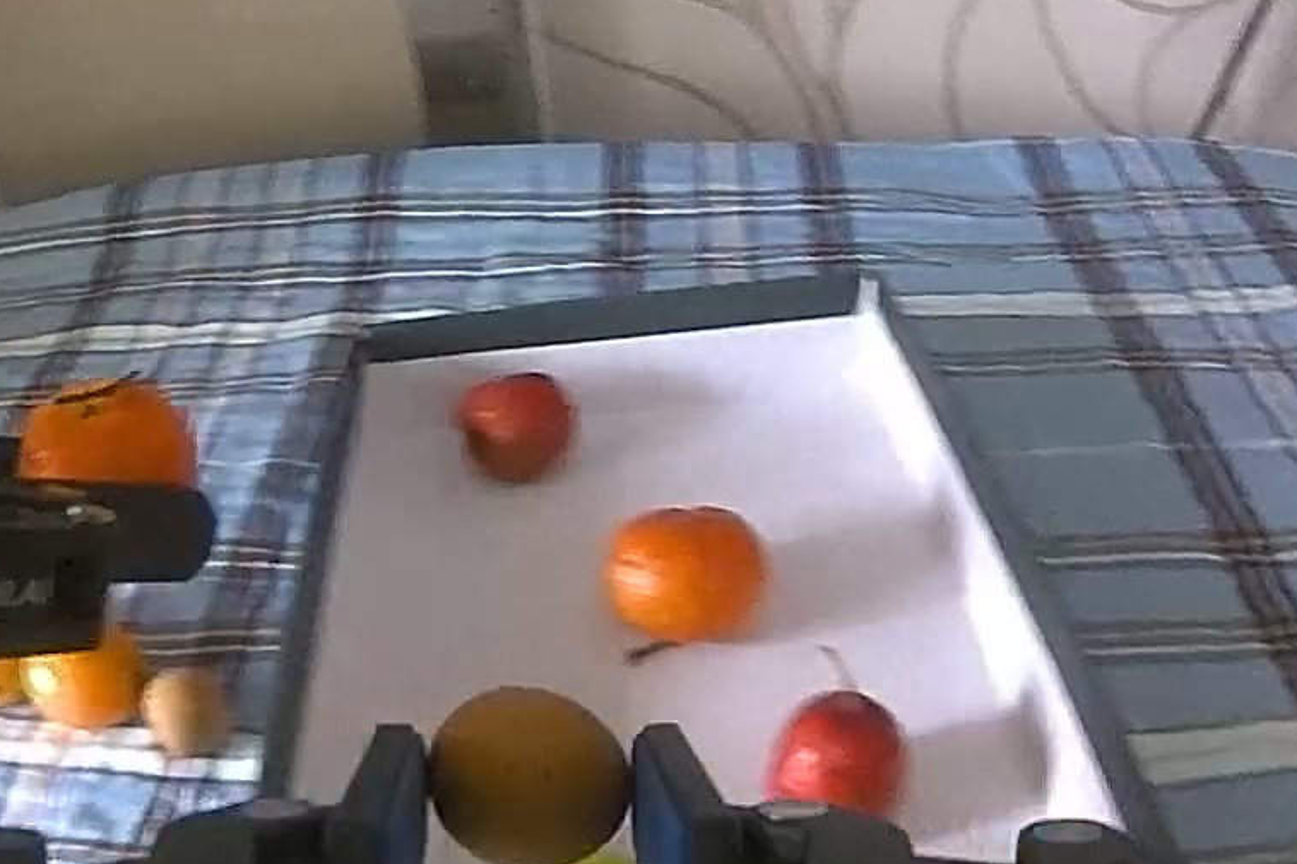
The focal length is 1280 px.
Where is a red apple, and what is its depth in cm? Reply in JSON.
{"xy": [519, 425], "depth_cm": 38.3}
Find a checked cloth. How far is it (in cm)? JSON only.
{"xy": [1272, 353], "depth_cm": 40.1}
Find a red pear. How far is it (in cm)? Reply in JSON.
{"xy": [835, 750], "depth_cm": 25.4}
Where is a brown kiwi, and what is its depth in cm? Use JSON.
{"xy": [527, 775], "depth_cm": 13.4}
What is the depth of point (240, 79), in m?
0.67
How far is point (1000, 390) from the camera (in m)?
0.41
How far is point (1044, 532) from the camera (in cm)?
34.5
